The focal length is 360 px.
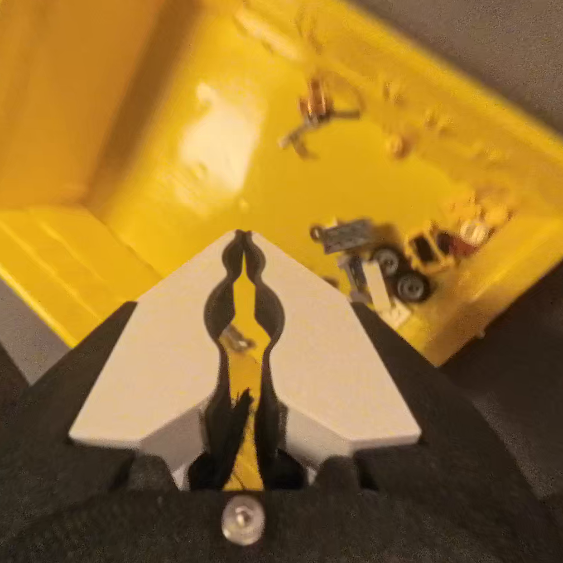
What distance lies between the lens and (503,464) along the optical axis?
66 mm

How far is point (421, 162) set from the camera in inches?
8.81

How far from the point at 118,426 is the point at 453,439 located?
60 mm

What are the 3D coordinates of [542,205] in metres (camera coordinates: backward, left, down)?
(-0.169, -0.111, -0.033)

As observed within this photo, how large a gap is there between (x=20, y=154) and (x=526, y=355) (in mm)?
350

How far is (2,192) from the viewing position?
0.24 metres

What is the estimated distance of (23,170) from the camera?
9.52 inches

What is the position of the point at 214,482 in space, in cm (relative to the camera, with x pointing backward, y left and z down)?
(-19.8, 3.8, 10.9)

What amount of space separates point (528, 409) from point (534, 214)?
12.4cm

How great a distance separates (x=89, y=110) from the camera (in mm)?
252

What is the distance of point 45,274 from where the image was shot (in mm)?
229

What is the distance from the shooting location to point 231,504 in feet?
0.17

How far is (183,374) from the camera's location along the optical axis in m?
0.07

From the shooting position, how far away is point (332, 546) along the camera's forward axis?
0.162ft

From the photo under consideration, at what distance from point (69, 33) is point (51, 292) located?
161 millimetres

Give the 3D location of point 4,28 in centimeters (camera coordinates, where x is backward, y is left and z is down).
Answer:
(-18.0, 15.1, -13.7)
